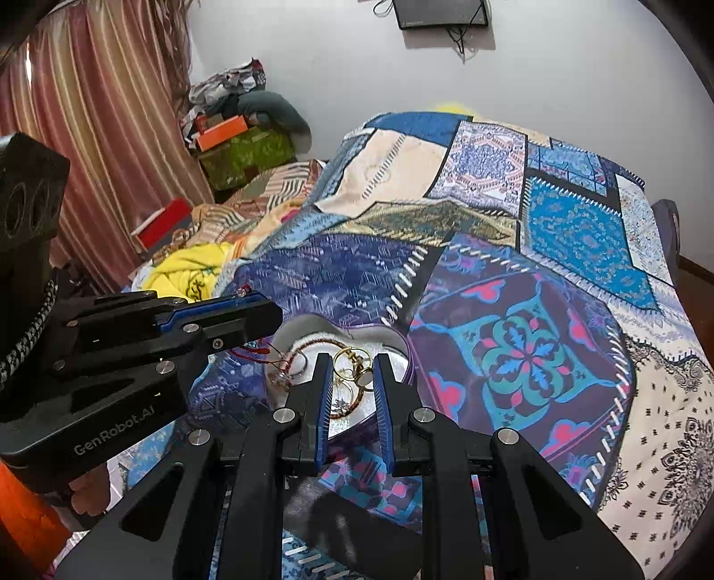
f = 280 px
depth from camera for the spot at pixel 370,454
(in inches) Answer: 6.1 inches
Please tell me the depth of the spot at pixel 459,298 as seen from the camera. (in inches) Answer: 7.9 inches
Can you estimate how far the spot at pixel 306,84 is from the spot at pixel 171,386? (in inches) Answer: 67.4 inches
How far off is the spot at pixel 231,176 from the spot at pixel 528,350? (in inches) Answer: 65.8 inches
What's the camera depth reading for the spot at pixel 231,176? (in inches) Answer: 55.8 inches
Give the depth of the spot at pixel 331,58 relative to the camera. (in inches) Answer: 41.5 inches
